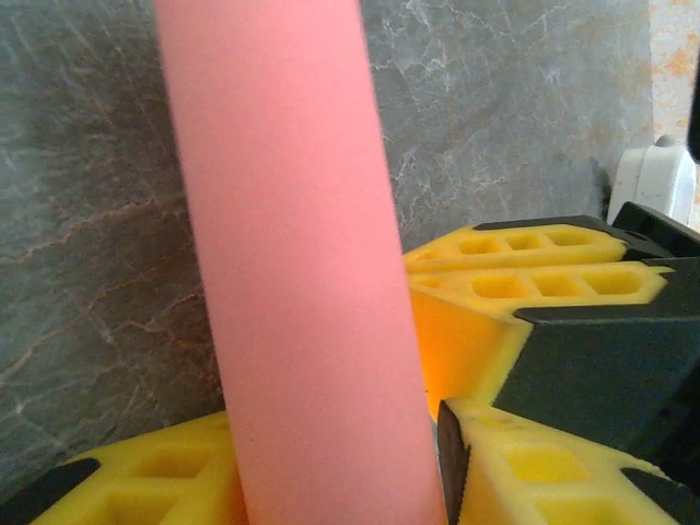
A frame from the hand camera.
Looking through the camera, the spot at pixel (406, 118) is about 146mm away.
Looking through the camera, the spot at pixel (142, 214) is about 83mm away.
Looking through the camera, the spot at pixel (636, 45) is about 436mm away.
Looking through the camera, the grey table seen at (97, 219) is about 77mm away.
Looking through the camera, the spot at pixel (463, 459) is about 74mm away.
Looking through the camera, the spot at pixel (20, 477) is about 69mm away.
